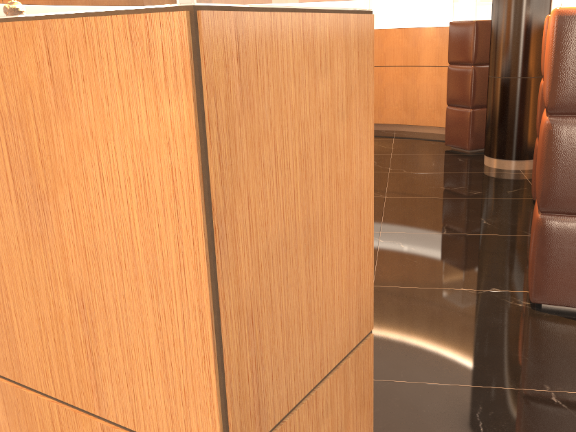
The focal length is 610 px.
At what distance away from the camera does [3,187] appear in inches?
31.6

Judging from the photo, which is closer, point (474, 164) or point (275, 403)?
point (275, 403)

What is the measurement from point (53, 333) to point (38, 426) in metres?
0.19

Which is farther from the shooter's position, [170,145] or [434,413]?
[434,413]

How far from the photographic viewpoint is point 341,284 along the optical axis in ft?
2.96

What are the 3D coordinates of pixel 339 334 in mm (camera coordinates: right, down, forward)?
(77, 178, 918)

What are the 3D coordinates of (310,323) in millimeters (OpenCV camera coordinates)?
(31, 148, 835)

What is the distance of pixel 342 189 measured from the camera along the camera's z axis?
2.85ft

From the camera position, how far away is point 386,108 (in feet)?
29.2

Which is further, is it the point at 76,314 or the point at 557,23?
the point at 557,23

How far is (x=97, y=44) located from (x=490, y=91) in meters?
6.17

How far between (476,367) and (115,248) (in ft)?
7.47

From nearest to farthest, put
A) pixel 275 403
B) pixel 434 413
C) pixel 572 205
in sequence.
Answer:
1. pixel 275 403
2. pixel 434 413
3. pixel 572 205

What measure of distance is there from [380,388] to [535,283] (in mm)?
1129

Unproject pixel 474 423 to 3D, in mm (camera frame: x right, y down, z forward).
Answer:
(700, 778, 2273)

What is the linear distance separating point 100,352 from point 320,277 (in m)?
0.30

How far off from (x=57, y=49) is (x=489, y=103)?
6170 millimetres

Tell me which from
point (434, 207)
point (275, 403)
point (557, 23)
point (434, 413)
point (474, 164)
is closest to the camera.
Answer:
point (275, 403)

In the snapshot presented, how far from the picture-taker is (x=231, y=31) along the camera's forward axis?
0.61 metres

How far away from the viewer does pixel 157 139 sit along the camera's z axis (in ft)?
2.08

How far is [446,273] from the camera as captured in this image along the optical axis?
3.68 meters

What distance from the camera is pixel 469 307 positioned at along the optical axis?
127 inches

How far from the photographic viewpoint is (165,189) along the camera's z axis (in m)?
0.64
